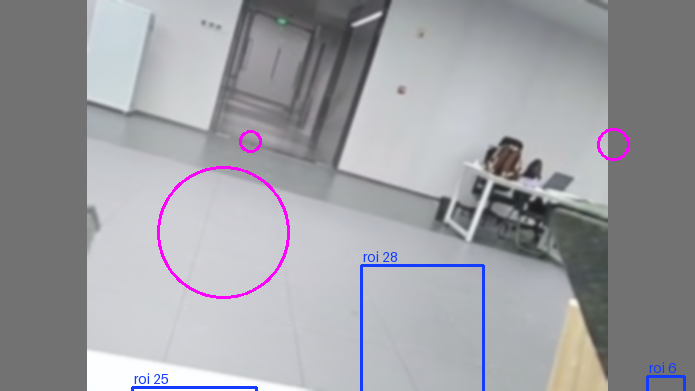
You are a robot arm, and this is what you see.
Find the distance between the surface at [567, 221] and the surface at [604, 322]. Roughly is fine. 0.02 m
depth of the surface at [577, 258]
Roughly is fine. 0.08 m
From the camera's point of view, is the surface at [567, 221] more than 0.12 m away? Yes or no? no
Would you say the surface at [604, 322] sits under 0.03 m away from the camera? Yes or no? no
